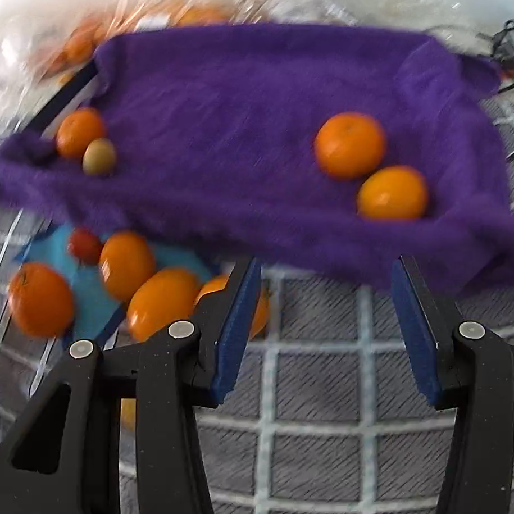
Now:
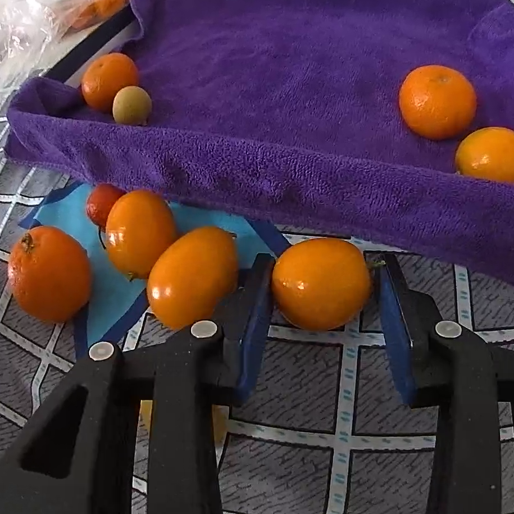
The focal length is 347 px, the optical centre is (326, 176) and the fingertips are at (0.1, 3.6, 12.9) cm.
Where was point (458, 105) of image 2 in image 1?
[364, 150]
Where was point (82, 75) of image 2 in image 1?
[57, 129]
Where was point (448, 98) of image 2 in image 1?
[355, 144]
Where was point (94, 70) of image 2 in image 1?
[67, 126]
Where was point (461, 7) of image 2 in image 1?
[388, 47]
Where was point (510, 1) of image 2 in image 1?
[436, 37]
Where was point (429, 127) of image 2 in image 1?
[340, 170]
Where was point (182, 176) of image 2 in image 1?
[141, 220]
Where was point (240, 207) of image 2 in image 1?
[189, 243]
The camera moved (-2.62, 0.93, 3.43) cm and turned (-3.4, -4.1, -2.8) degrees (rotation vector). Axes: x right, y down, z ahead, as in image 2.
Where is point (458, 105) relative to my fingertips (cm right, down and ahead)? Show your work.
Match in image 1: (364, 150)
Lens distortion: too large to triangulate
Depth: about 15.1 cm
Right of the camera: about 6.1 cm
Down from the camera: about -3.3 cm
From the fingertips = (right, down, depth) - fingertips = (6.1, -3.3, 15.1) - (0.1, 3.6, 12.9) = (6.0, -6.9, 2.2) cm
Would the fingertips close on that exact spot? no
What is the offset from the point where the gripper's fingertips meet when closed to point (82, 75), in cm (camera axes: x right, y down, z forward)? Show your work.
Match in image 1: (57, 129)
Lens distortion: too large to triangulate
Depth: about 21.5 cm
Right of the camera: about -19.2 cm
Down from the camera: about -7.9 cm
From the fingertips = (right, down, depth) - fingertips = (-19.2, -7.9, 21.5) - (0.1, 3.6, 12.9) = (-19.3, -11.5, 8.6) cm
Would the fingertips close on that exact spot? no
